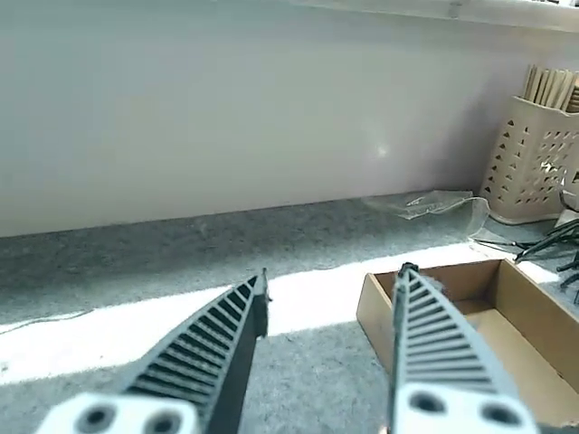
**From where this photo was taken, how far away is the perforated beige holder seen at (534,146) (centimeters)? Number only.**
51.2

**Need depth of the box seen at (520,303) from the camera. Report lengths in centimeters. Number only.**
37.4

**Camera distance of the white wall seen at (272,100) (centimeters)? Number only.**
46.4

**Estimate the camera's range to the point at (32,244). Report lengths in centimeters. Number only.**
42.0

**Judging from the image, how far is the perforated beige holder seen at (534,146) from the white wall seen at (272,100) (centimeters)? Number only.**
33.1

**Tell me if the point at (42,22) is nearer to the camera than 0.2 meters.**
no

